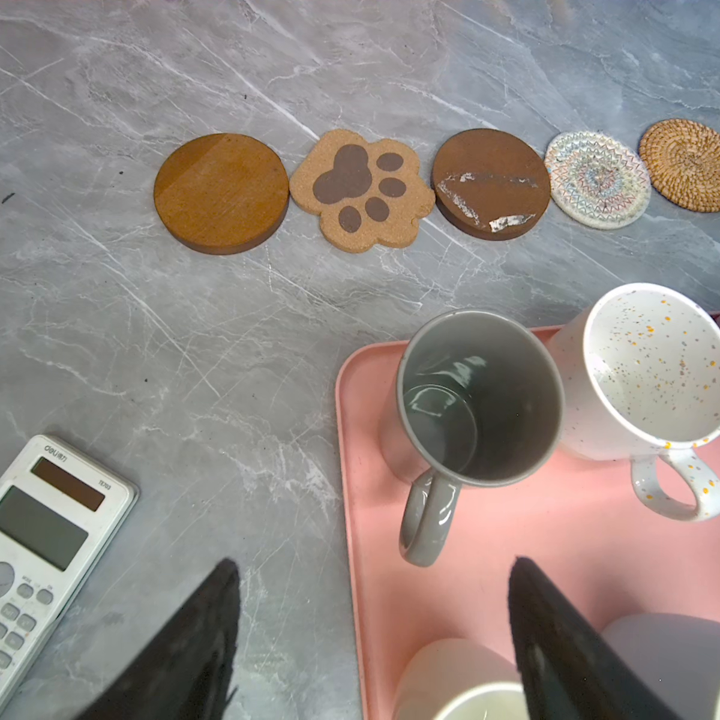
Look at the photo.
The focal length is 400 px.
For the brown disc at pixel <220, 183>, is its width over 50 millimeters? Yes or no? Yes.
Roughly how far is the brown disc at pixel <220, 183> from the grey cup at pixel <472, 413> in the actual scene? About 270 millimeters.
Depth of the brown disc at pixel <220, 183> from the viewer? About 340 millimeters.
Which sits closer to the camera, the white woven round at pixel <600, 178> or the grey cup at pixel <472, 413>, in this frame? The grey cup.
